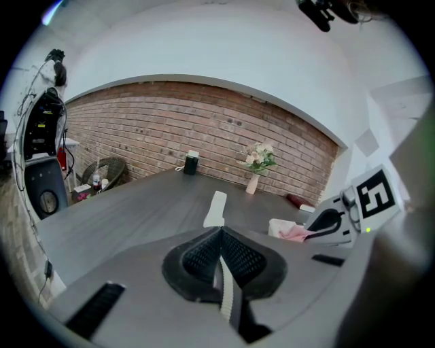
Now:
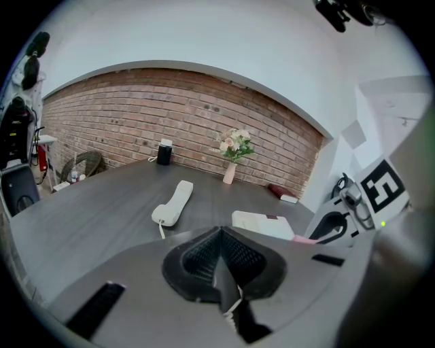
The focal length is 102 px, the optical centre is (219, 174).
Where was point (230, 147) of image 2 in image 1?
[255, 160]
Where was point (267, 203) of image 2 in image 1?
[286, 212]
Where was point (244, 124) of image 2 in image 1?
[264, 136]
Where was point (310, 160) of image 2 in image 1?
[327, 170]
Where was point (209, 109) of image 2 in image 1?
[232, 123]
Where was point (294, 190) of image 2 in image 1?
[311, 200]
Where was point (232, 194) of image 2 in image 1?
[254, 203]
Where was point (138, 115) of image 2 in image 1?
[164, 126]
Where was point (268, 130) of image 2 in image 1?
[287, 142]
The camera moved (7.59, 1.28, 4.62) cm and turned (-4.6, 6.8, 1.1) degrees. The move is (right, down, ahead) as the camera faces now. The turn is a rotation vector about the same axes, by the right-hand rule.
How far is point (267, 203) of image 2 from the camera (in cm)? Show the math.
In image 1: (286, 212)
Lens distortion: too large to triangulate
Depth ≈ 50.3 cm
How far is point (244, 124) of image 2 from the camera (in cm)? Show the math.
In image 1: (264, 136)
Lens distortion: too large to triangulate
Depth ≈ 68.4 cm
